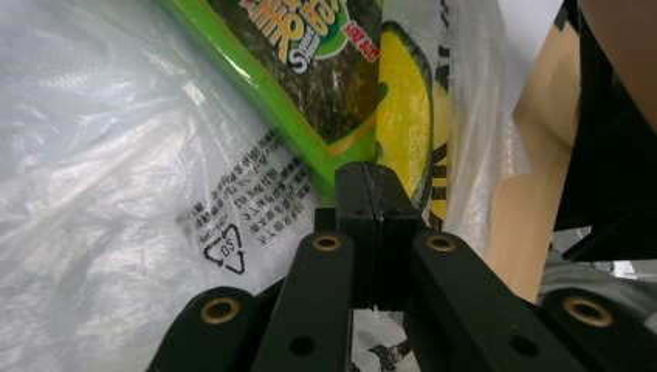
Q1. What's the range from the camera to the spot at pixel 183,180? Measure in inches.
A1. 4.6 in

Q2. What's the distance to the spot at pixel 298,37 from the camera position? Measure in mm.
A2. 140 mm

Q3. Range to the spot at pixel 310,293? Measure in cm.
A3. 6.1 cm

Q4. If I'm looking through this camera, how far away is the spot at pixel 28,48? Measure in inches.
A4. 4.2 in

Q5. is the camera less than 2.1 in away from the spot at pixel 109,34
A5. no

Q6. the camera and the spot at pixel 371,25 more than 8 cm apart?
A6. yes

